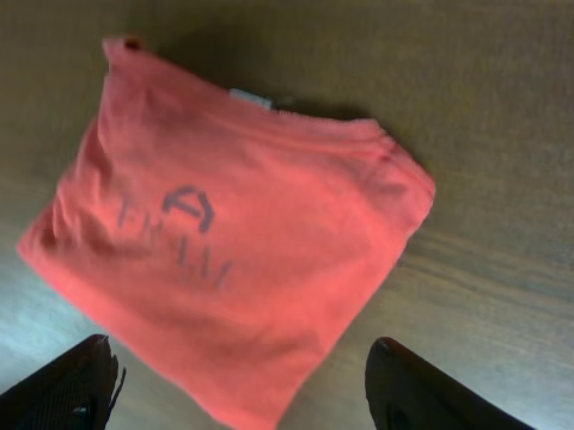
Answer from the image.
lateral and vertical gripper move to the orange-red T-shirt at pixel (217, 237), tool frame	Left by 16 mm / down by 54 mm.
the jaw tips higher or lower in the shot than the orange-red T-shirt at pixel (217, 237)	Lower.
